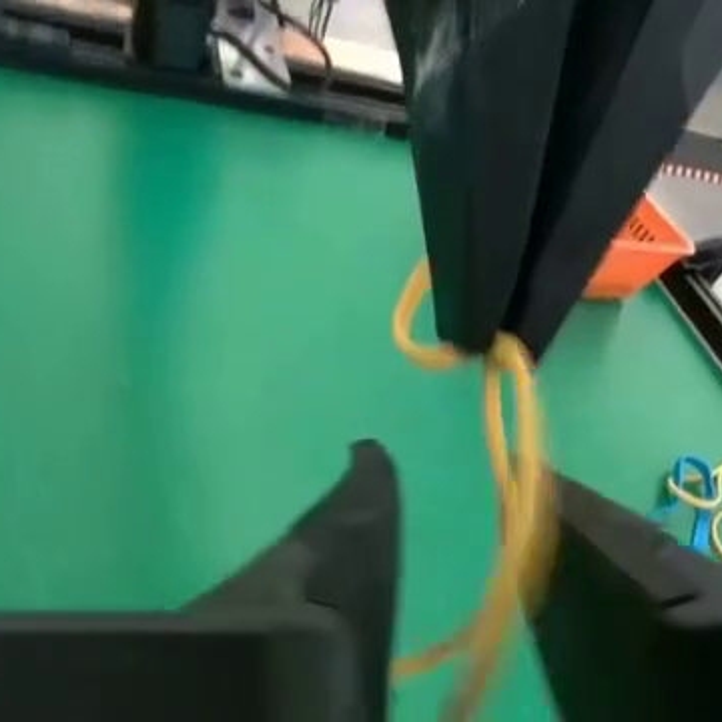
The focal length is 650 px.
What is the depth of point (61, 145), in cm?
37.7
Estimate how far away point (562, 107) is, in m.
0.08
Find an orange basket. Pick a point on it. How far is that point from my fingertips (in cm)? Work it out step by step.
Where the fingertips would meet: at (460, 473), depth ≈ 10.9 cm
Orange basket: at (650, 243), depth ≈ 41.4 cm
Ahead = object depth - fingertip depth = 41.4 - 10.9 = 30.5 cm
Right of the fingertips ≈ 15.1 cm
Down from the fingertips ≈ -9.4 cm
Straight-line distance = √(ahead² + right² + down²) = √(30.5² + 15.1² + (-9.4)²) = 35.3 cm
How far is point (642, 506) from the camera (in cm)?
8.3
